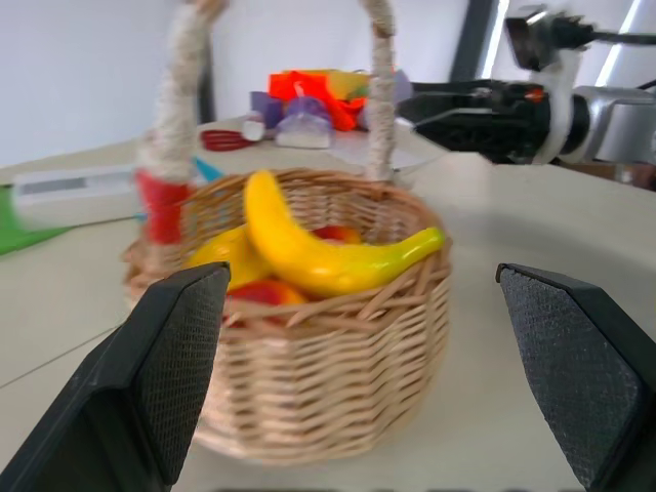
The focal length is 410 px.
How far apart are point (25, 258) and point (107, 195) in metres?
0.10

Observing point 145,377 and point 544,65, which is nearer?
point 145,377

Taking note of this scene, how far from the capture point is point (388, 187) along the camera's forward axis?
30.3 centimetres

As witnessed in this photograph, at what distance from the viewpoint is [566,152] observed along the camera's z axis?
330mm

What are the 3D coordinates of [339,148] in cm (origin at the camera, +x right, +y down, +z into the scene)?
(2.1, -17.2, 69.2)

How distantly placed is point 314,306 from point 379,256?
2.19 inches

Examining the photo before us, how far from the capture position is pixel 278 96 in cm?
76.1

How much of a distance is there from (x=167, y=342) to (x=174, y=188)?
11.0 cm

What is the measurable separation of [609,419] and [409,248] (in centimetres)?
15.9

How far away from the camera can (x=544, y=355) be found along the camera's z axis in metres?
0.08

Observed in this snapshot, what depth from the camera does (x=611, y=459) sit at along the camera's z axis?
63 millimetres

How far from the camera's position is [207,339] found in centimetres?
8.7

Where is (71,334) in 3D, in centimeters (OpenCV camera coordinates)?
(-19.1, 6.4, 29.8)

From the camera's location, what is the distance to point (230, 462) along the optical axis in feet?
0.72

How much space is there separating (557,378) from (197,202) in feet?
0.86

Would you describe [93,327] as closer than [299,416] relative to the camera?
No

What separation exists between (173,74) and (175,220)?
59 mm

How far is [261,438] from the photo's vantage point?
20.7 centimetres

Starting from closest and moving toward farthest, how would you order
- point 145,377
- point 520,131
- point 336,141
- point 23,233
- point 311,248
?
point 145,377
point 311,248
point 520,131
point 23,233
point 336,141

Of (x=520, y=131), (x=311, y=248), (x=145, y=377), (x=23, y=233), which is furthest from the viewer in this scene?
(x=23, y=233)

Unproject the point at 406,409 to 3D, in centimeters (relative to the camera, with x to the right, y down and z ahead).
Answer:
(4.7, 9.6, 23.9)

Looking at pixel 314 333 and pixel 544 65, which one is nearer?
pixel 314 333

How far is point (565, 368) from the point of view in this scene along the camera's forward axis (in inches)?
2.95
